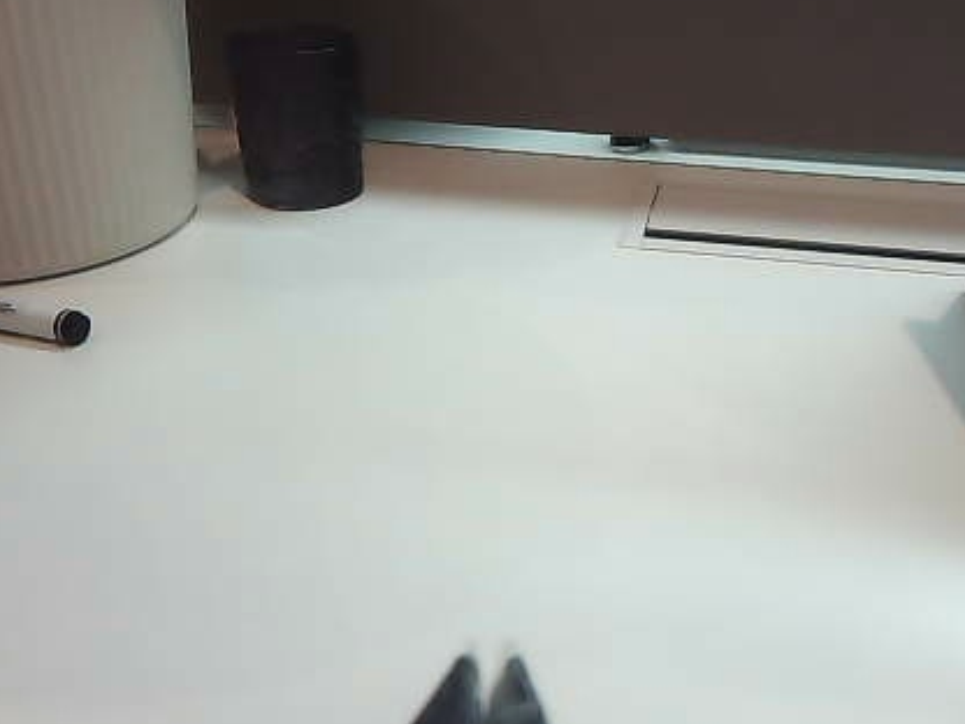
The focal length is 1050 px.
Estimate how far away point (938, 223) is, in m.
0.656
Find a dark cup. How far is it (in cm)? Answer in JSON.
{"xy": [300, 110], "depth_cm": 63.6}
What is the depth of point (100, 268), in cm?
57.8
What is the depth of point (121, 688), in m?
0.315
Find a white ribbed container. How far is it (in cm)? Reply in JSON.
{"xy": [15, 133], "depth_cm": 51.7}
